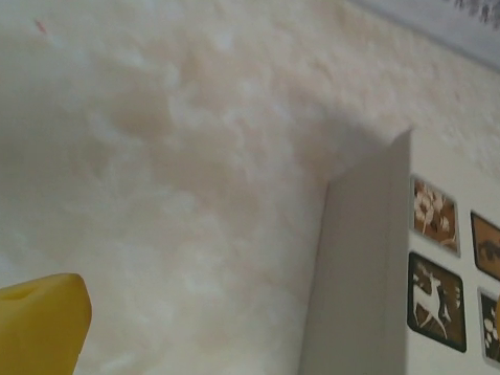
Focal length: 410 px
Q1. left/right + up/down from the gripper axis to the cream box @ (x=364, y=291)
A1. Right 1.5 in and down 3.6 in.

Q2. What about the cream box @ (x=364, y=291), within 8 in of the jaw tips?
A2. Yes.

